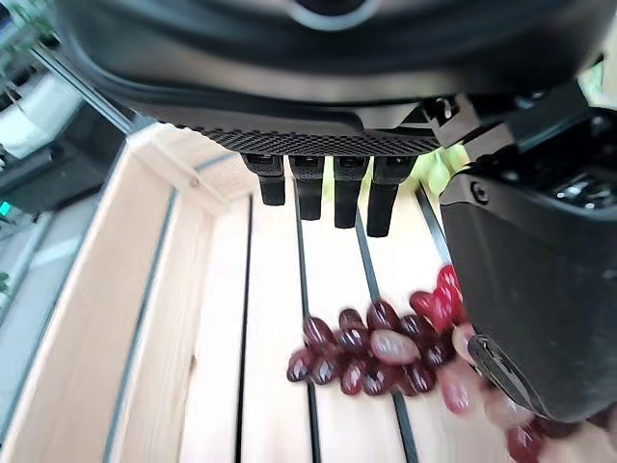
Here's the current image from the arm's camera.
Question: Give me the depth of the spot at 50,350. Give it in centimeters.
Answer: About 21.0 cm from the camera.

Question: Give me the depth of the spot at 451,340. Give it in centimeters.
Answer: About 18.6 cm from the camera.

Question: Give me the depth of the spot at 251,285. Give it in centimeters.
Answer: About 32.6 cm from the camera.

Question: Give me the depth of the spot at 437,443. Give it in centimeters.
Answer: About 19.9 cm from the camera.

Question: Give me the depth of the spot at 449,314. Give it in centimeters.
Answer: About 19.0 cm from the camera.

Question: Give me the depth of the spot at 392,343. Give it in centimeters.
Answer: About 18.4 cm from the camera.

